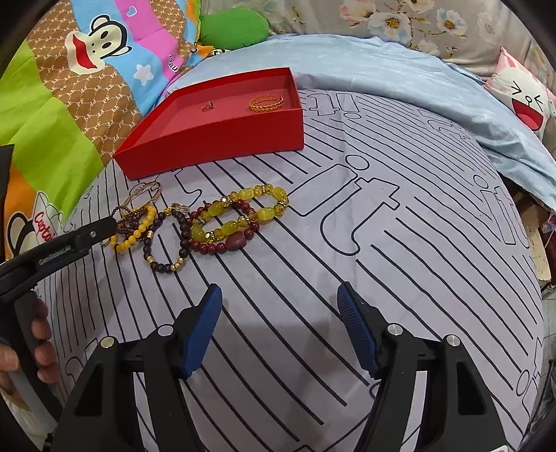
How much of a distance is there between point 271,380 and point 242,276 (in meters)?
0.076

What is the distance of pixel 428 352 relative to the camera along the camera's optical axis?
61 millimetres

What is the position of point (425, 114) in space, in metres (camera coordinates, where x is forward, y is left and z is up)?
(0.277, -0.263, 0.215)

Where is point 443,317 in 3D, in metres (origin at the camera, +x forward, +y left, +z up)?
(0.112, -0.117, -0.060)

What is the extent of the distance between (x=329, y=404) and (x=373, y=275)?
3.62 inches

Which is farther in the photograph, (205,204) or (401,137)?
(401,137)

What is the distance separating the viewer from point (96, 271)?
16.9cm

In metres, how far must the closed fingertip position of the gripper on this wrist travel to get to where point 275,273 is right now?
0.024

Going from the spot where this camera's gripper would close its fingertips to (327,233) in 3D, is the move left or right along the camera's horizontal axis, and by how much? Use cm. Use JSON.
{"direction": "right", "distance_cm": 3.7}

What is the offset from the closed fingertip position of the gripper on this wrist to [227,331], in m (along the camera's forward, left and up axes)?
(0.002, 0.035, -0.028)

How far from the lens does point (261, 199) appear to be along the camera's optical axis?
192 mm

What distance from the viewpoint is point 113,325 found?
0.443 feet

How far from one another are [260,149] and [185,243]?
0.423ft

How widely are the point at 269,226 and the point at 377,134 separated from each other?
0.194 m

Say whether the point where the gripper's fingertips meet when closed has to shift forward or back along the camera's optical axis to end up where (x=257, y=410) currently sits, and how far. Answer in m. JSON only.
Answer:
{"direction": "back", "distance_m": 0.030}

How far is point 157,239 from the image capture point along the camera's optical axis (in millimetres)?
181

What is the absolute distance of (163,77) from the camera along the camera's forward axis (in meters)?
0.389

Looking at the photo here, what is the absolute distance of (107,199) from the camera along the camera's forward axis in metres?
0.233

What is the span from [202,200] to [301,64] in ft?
1.333

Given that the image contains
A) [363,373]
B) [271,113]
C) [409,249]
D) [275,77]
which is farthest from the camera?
[275,77]

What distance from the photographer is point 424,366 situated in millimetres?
58

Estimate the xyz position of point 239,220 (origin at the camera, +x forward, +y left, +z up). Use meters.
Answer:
(0.167, 0.031, 0.010)

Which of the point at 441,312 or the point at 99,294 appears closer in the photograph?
the point at 441,312

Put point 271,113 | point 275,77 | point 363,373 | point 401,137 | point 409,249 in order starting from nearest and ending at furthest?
point 363,373 → point 409,249 → point 271,113 → point 401,137 → point 275,77

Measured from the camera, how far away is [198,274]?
0.158m

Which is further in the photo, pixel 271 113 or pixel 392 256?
pixel 271 113

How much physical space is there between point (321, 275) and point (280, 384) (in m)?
0.079
